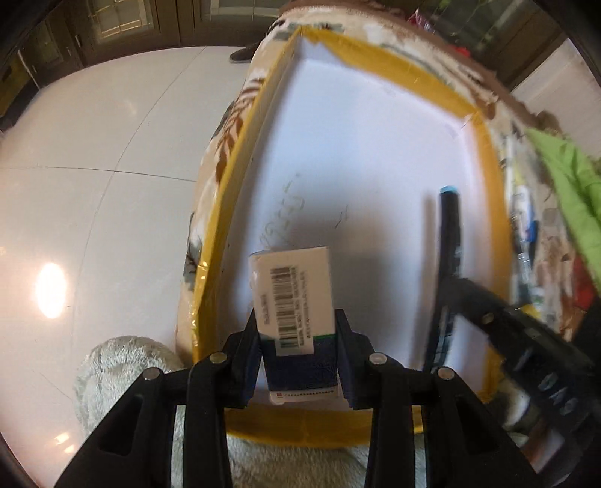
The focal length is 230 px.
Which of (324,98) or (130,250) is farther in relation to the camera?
(130,250)

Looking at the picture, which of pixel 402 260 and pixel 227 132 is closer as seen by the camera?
pixel 402 260

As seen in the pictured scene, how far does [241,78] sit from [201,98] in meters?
0.176

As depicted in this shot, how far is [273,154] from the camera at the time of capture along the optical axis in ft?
0.500

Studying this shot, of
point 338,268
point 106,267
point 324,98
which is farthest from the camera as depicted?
point 106,267

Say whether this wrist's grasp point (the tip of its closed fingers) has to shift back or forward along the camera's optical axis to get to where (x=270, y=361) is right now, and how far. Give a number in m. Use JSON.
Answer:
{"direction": "back", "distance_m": 0.044}

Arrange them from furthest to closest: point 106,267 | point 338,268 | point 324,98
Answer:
point 106,267
point 324,98
point 338,268

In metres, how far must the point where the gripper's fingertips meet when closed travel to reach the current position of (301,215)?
0.062

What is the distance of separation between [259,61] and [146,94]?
2.563ft

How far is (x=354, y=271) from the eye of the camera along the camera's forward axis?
148 millimetres

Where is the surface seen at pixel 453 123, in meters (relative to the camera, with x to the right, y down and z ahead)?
(0.191, -0.160, 0.204)

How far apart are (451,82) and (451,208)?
0.279m

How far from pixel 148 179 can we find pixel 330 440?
0.721 meters

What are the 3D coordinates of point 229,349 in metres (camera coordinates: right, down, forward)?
(-0.027, 0.038, 0.083)

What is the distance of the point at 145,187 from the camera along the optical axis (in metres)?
0.546

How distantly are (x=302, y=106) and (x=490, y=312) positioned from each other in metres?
0.195

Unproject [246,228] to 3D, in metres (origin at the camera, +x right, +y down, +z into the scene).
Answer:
(-0.032, -0.015, 0.140)

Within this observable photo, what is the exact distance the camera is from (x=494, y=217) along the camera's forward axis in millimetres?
161

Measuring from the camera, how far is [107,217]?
0.508 m

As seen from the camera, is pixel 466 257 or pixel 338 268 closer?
pixel 338 268

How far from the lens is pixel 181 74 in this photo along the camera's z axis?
646 millimetres

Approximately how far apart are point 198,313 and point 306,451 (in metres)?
0.092

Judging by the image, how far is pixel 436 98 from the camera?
0.184m

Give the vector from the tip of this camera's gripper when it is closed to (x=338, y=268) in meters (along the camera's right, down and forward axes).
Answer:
(0.026, -0.025, 0.016)

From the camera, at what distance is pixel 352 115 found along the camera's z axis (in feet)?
0.569

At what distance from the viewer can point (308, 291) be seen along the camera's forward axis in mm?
86

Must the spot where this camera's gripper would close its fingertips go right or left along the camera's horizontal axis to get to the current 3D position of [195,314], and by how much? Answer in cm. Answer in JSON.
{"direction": "left", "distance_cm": 4.4}
